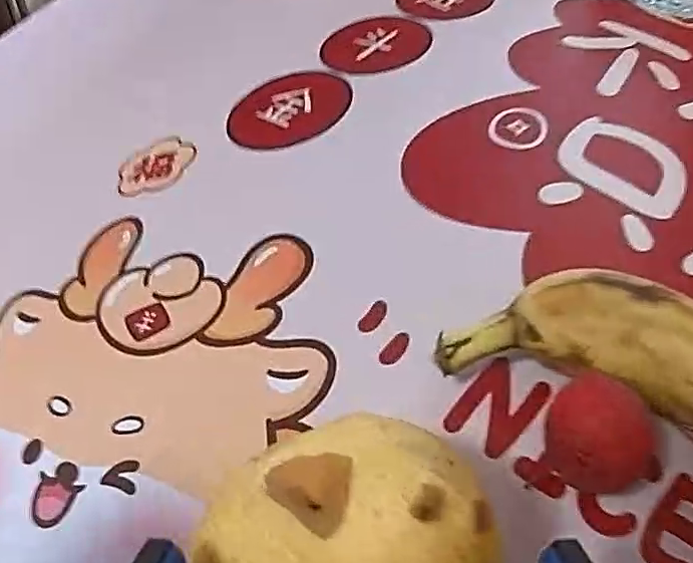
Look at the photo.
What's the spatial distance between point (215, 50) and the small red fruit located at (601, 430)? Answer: I get 29 cm.
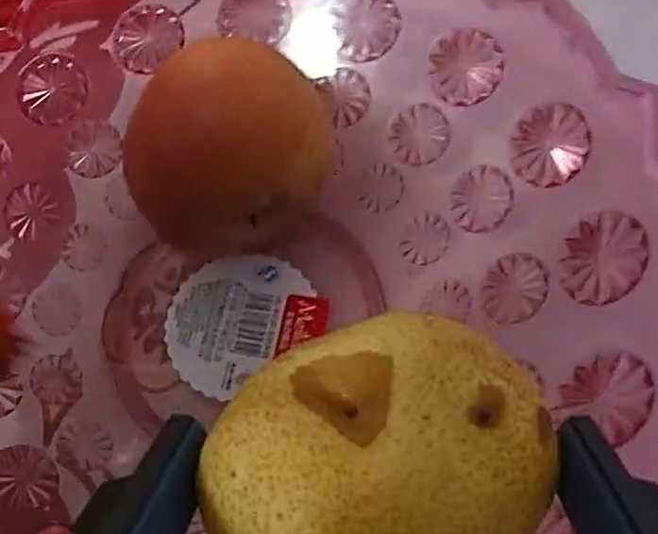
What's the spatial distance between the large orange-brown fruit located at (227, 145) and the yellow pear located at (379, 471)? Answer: I get 11 cm.
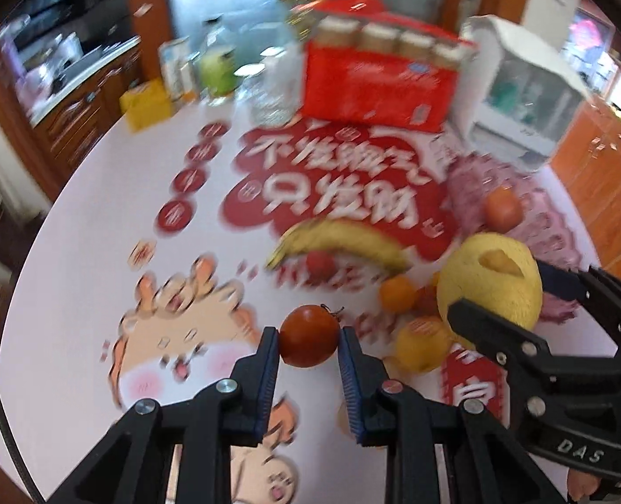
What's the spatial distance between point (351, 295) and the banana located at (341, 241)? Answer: I get 6 cm.
